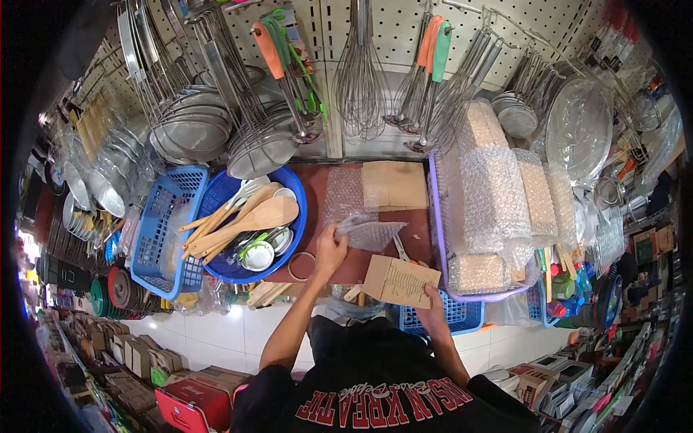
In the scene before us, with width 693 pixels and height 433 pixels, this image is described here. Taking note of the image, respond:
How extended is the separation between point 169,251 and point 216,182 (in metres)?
0.354

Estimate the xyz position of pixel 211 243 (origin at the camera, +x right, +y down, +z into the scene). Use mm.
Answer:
(-366, 64, 475)

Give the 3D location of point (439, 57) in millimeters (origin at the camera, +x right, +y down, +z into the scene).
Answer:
(117, -225, 235)

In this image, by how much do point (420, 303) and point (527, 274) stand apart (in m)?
0.360

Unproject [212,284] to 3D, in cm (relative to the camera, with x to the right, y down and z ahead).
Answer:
(-69.2, 32.5, 88.3)

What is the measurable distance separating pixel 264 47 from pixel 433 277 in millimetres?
493

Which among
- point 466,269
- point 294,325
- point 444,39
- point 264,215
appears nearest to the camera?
point 444,39

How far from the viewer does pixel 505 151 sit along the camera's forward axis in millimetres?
333

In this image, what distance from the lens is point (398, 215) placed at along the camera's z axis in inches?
26.43

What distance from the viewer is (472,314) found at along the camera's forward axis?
0.867 m

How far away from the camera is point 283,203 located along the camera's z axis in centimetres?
58.9

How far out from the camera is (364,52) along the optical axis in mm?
346

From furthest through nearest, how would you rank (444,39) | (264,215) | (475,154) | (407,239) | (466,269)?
(407,239) > (264,215) > (466,269) > (475,154) > (444,39)

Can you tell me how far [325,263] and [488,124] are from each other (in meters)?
0.464

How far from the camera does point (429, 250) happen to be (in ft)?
2.061

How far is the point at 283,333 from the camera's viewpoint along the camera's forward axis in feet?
1.255

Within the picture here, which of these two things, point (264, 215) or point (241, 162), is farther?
point (264, 215)

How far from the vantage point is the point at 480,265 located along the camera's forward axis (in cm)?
45.1

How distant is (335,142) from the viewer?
636 mm

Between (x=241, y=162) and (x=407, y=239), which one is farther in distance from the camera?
(x=407, y=239)

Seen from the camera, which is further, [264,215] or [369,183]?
[369,183]

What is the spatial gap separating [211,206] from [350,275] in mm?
457

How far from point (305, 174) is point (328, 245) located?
11.44 inches
